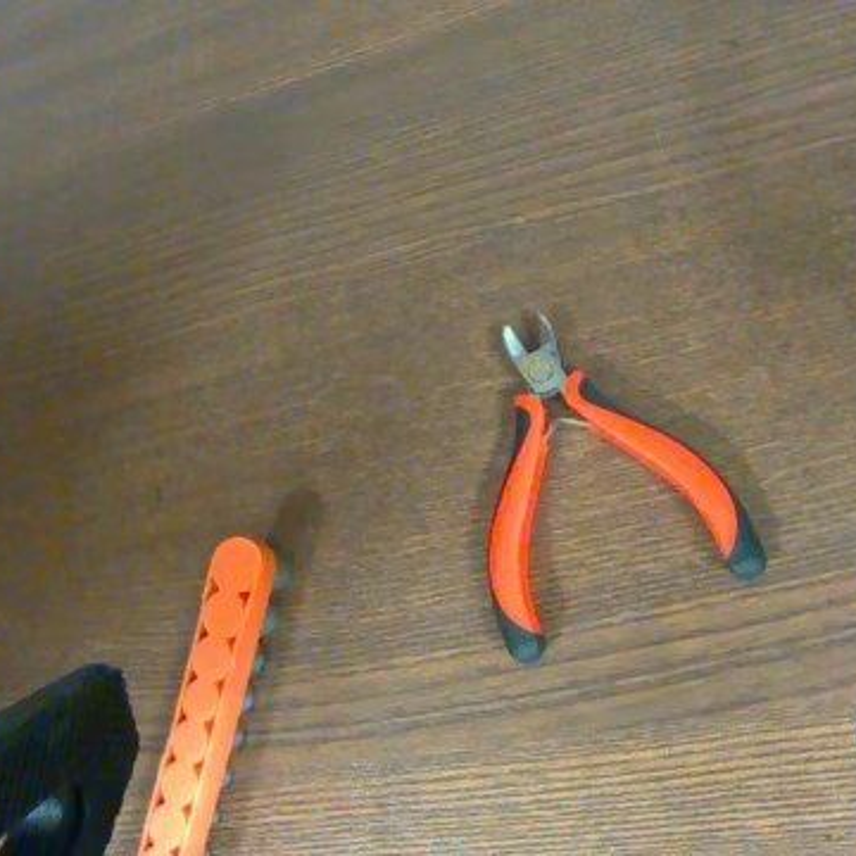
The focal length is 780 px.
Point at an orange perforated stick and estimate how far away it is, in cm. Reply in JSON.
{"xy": [234, 621], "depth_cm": 24.8}
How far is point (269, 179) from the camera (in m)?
0.33
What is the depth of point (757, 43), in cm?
27.2
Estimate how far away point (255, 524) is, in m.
0.28
